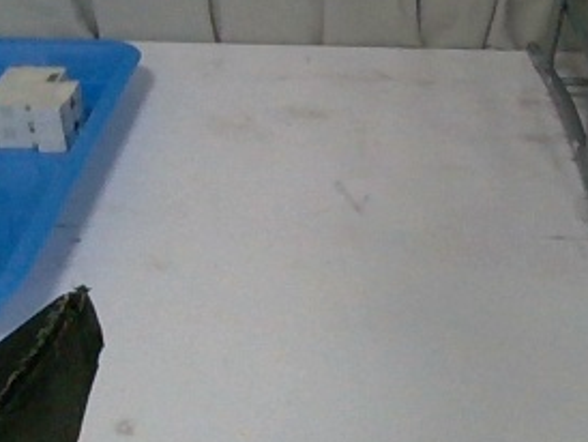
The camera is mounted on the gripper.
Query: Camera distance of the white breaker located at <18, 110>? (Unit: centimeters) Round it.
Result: Estimated at 61 cm.
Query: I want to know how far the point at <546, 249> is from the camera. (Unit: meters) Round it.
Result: The depth is 0.52 m.
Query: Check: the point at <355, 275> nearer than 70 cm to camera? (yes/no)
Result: yes
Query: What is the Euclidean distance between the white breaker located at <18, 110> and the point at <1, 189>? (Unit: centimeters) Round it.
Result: It comes to 6 cm.
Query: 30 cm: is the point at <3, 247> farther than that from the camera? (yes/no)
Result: yes
